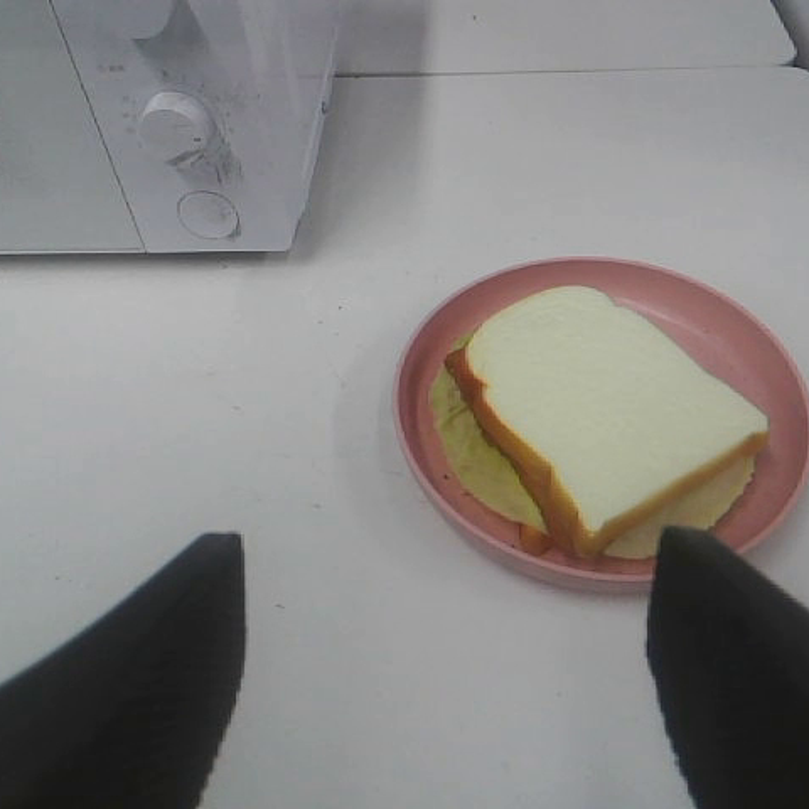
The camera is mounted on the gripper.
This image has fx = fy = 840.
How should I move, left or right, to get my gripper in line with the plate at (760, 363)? right
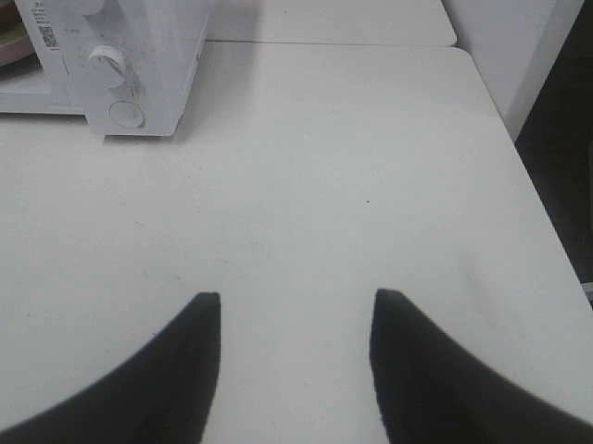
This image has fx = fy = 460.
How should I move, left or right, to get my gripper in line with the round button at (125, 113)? left
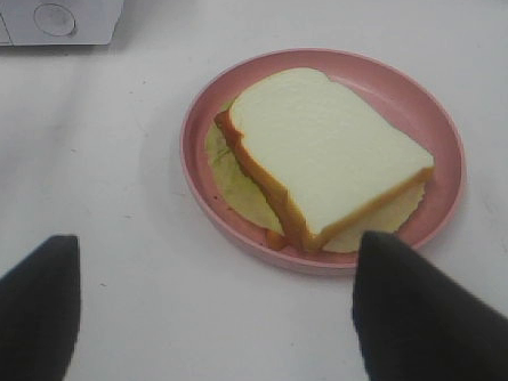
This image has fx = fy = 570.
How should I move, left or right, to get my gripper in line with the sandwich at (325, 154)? right
